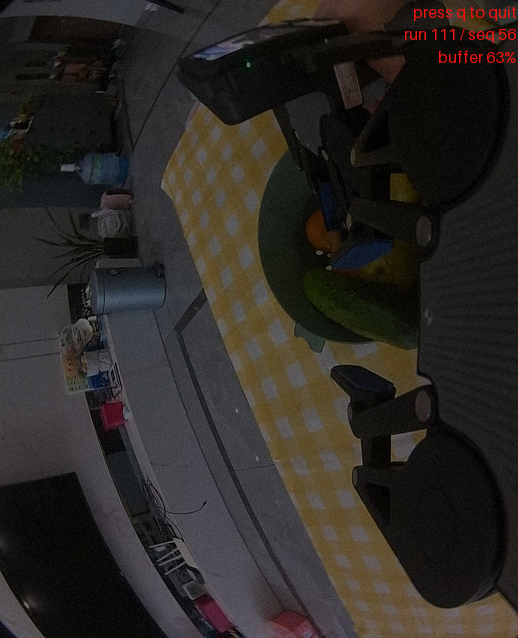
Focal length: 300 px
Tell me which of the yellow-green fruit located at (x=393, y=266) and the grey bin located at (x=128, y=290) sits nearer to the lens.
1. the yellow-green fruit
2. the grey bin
1. the yellow-green fruit
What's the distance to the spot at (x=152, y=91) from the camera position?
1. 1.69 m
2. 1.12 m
1. 1.69 m
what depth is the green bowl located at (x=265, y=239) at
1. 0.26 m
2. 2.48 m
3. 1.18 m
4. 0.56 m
1. 0.26 m
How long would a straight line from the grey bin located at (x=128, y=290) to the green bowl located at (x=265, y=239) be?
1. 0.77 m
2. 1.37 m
2. 1.37 m
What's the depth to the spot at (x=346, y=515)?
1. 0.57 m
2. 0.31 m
2. 0.31 m
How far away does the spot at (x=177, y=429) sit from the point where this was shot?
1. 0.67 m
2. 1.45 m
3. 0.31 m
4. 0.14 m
2. 1.45 m
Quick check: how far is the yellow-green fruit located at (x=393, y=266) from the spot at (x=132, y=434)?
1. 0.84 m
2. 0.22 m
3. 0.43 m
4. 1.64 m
4. 1.64 m
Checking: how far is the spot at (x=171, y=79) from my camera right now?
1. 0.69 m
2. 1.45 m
2. 1.45 m
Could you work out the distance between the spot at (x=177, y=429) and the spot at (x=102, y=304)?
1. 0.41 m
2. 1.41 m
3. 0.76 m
3. 0.76 m
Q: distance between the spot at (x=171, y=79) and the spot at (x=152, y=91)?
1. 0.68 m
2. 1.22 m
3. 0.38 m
3. 0.38 m
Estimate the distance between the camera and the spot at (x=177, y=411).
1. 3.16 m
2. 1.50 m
2. 1.50 m
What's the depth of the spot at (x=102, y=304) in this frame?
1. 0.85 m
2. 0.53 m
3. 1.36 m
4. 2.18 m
3. 1.36 m
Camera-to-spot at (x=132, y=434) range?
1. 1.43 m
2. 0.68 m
1. 1.43 m
